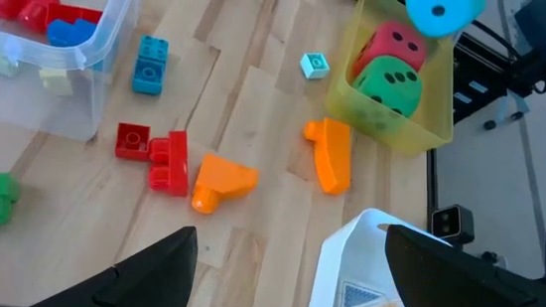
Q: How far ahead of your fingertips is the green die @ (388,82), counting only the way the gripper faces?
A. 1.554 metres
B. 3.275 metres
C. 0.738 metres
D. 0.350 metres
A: D.
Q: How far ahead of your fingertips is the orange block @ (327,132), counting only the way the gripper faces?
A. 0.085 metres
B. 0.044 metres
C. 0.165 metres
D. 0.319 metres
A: D.
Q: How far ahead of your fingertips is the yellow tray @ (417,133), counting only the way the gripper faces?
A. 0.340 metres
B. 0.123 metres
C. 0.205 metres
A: A.
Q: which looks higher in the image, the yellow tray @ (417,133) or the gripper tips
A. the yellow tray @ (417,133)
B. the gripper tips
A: A.
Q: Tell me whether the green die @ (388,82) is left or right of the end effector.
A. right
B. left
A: A.
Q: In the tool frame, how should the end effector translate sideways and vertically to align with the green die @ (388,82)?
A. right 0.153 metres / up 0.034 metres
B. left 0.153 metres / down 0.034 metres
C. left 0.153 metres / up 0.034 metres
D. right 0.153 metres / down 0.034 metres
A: A.
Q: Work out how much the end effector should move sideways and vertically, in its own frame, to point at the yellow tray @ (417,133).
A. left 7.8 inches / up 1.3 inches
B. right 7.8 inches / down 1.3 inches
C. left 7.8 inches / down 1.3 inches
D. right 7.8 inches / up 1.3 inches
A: B.
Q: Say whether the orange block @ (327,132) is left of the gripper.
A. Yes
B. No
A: B.
